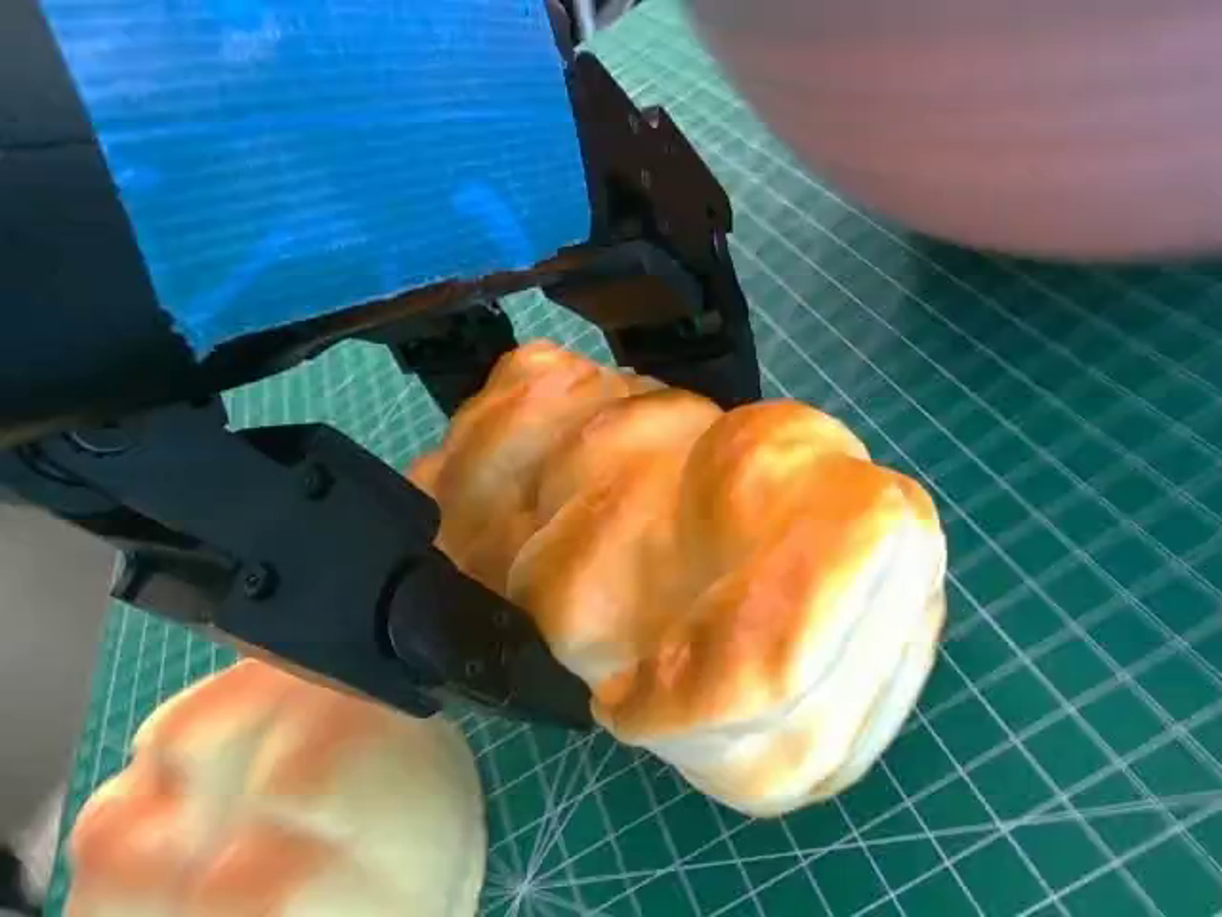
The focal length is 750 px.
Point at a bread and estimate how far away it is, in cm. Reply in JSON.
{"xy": [273, 793], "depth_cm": 12.1}
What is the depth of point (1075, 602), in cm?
12.2
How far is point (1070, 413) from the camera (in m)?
0.14
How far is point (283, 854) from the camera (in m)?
0.12
